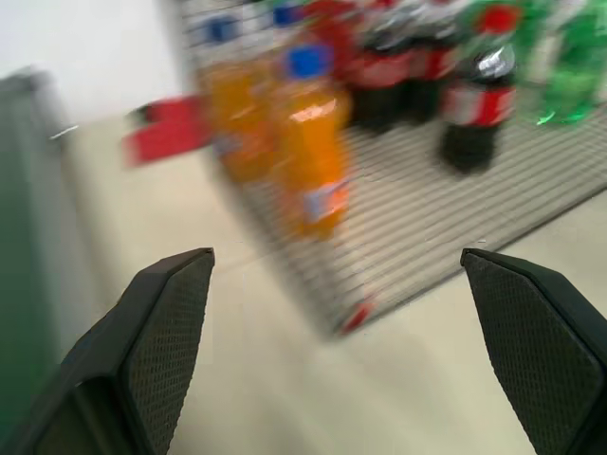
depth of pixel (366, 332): 27 centimeters.
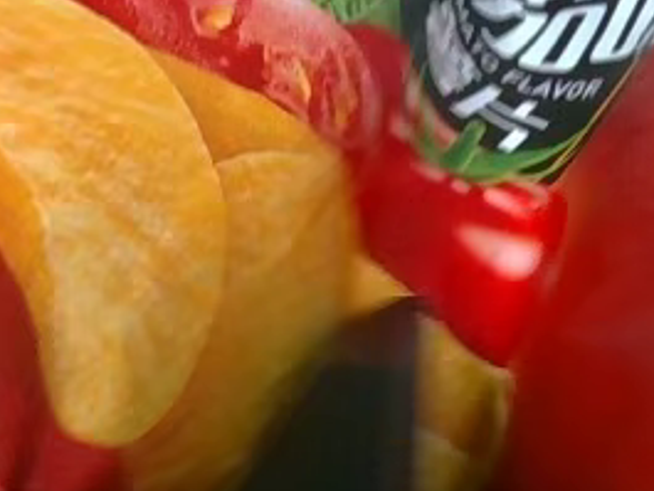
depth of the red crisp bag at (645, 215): 9 centimeters.
